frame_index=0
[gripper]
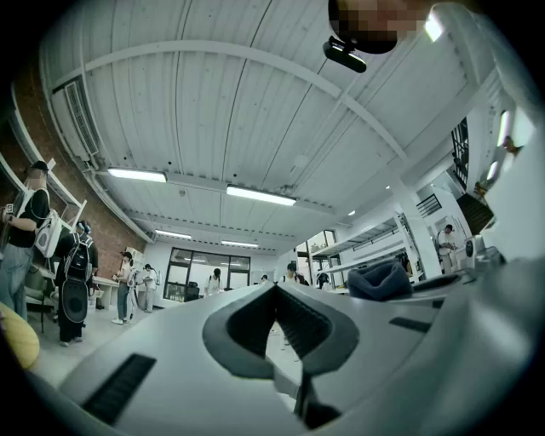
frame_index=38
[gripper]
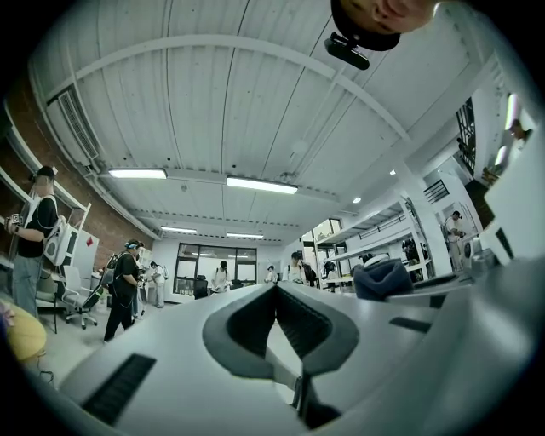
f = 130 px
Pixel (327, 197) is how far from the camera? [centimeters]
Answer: 282 centimeters, roughly.
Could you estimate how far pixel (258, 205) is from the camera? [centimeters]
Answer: That's 332 centimeters.
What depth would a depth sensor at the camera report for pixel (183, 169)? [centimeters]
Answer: Depth: 200 centimeters.
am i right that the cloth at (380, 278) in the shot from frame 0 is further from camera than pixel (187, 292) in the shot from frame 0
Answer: no
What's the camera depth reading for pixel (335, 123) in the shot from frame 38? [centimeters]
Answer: Looks like 144 centimeters.
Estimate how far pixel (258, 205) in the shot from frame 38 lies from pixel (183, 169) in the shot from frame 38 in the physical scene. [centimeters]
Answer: I get 192 centimeters.
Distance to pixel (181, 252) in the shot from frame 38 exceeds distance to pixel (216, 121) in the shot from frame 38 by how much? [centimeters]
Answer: 302 centimeters.
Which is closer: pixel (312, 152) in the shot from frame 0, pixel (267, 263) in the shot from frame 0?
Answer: The nearer one is pixel (312, 152) in the shot from frame 0.
